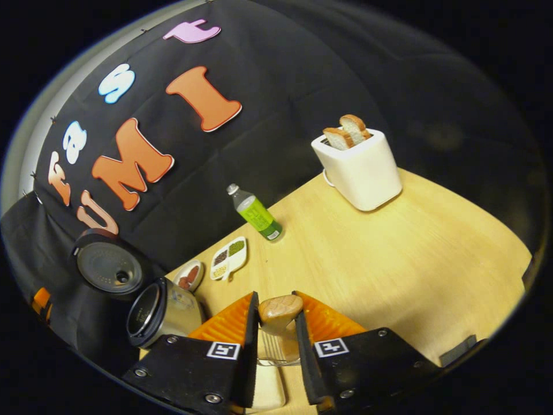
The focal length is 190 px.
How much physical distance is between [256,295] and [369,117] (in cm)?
78.5

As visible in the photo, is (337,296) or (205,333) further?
(337,296)

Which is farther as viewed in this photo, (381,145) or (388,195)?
(388,195)

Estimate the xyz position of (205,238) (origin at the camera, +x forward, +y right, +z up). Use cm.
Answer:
(77.2, -31.6, -15.6)

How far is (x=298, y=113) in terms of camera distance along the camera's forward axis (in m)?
0.59

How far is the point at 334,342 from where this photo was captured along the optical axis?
6.3 cm

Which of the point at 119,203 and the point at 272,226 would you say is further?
the point at 119,203

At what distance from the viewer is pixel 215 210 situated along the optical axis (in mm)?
718

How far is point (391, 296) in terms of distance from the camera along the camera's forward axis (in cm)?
19.8

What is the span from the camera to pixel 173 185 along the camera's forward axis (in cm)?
63.9

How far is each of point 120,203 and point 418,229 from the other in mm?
1039

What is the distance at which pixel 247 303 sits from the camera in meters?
0.12

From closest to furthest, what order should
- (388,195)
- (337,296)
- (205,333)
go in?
(205,333)
(337,296)
(388,195)

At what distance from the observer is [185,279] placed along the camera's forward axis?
1.989ft

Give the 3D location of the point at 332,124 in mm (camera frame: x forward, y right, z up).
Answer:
(613, 214, 356)

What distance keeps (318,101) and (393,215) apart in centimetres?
53.0

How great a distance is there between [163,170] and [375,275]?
75.0 centimetres

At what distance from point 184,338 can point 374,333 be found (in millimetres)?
98

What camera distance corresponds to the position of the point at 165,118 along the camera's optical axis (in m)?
0.52

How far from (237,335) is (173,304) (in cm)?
34.6

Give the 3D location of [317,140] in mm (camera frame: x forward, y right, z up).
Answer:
(450, 108, 199)

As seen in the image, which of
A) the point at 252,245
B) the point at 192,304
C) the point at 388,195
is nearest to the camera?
the point at 388,195

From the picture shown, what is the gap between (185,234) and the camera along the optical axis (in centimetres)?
75.0
